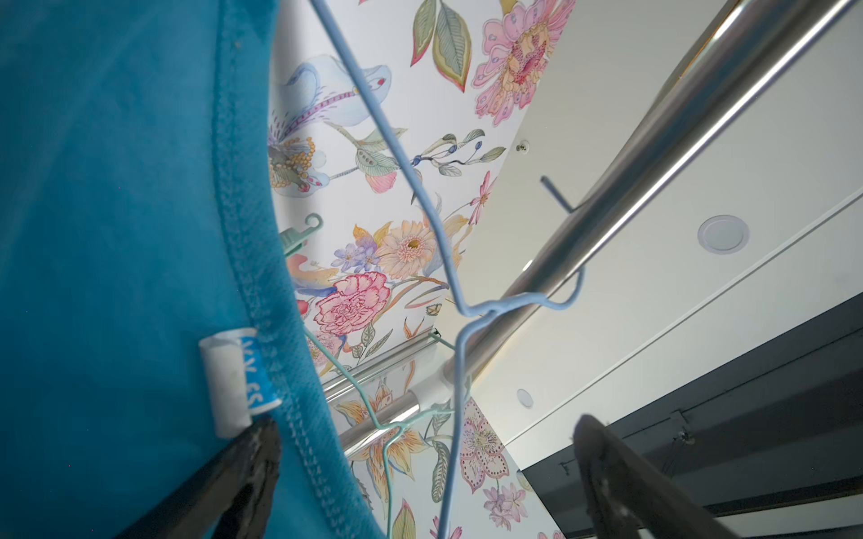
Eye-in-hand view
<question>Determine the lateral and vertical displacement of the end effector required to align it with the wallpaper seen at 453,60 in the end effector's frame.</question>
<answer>right: 2.9 cm, then up: 12.4 cm</answer>
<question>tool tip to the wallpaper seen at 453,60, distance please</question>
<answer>35.4 cm</answer>
